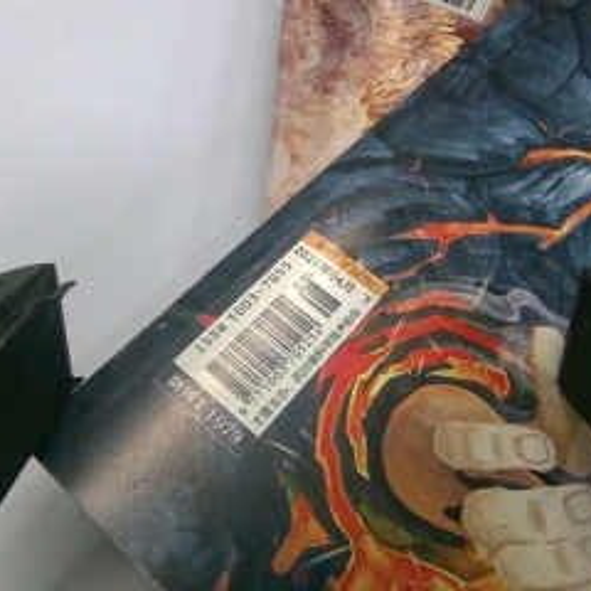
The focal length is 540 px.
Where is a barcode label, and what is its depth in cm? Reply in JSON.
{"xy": [235, 375], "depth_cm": 8.8}
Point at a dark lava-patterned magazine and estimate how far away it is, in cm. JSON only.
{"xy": [326, 437], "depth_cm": 8.4}
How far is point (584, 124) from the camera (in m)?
0.14
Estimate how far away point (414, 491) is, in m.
0.08
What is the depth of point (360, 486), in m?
0.08
